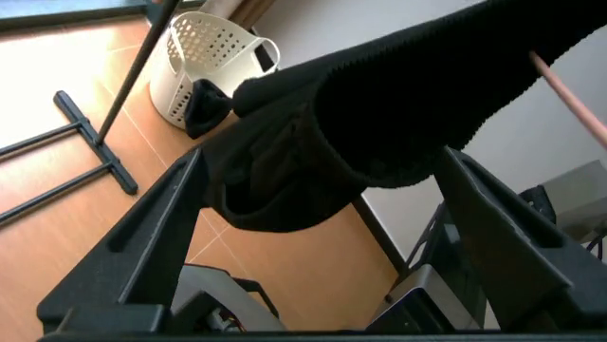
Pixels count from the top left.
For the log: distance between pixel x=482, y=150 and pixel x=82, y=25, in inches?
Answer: Roughly 65.7 inches.
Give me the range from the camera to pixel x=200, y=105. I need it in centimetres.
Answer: Roughly 101.3 centimetres.
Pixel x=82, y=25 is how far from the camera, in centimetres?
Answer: Roughly 115.5 centimetres.
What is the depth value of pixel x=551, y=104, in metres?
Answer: Roughly 1.130 metres.
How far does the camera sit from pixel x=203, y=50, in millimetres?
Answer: Roughly 1303 millimetres.
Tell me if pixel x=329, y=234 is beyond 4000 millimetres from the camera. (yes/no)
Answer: No.
